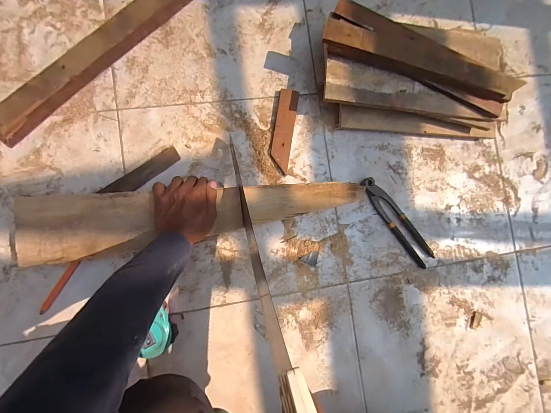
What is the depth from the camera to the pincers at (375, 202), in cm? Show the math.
Opposite edges: (361, 181), (426, 267)
True size across the view ≈ 22.5 cm
Size in pixels = sqrt((426 - 361)^2 + (267 - 181)^2) = 108 px
Focal length ≈ 270 px
Distance = focal length * true size / size in pixels = 270 * 22.5 / 108 = 56.2 cm
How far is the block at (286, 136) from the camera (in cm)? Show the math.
Opposite edges: (293, 90), (280, 170)
True size across the view ≈ 16.5 cm
Size in pixels = sqrt((293 - 280)^2 + (170 - 90)^2) = 81 px
Distance = focal length * true size / size in pixels = 270 * 16.5 / 81 = 55.0 cm
